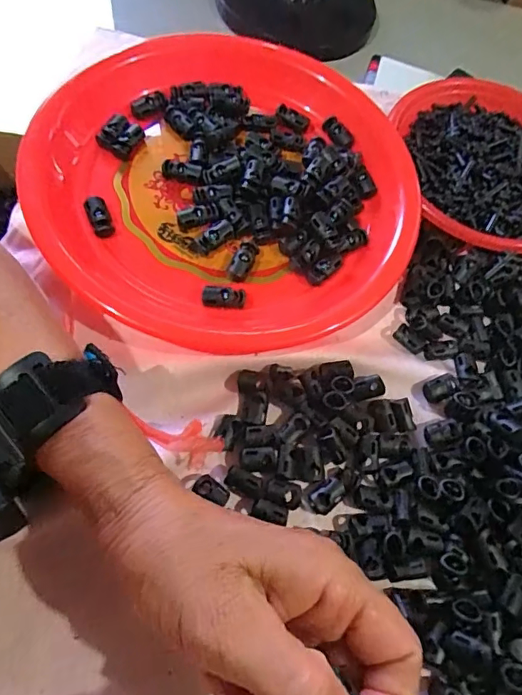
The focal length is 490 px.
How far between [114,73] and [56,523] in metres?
0.309

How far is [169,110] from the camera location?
1.177ft

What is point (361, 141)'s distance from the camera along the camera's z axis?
14.62 inches

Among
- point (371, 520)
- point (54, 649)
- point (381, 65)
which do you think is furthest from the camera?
point (381, 65)

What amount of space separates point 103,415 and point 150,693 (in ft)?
0.439

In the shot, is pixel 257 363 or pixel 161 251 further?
pixel 161 251

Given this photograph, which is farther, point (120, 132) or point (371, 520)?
point (120, 132)

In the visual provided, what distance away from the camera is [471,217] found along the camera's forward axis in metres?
0.355

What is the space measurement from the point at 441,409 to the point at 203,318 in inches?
6.22

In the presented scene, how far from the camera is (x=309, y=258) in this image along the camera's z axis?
0.330 m

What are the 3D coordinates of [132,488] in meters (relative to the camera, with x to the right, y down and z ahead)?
(-0.051, 0.057, 0.197)

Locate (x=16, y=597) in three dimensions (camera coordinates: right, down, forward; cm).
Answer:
(-11.8, 12.0, 23.6)

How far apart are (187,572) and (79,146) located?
0.936ft

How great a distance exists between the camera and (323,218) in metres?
0.327

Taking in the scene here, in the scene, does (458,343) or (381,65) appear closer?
(458,343)

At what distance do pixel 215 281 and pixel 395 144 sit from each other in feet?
0.580

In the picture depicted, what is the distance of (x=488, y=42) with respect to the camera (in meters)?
1.381

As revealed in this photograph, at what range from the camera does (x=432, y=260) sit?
1.132 feet

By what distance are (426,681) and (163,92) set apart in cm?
40.8

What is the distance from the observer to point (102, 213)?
316 millimetres

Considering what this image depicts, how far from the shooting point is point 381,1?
1.276 meters

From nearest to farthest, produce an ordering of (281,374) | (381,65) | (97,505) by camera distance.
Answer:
(97,505)
(281,374)
(381,65)

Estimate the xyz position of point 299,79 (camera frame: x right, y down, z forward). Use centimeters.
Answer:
(2.9, -20.7, 37.8)
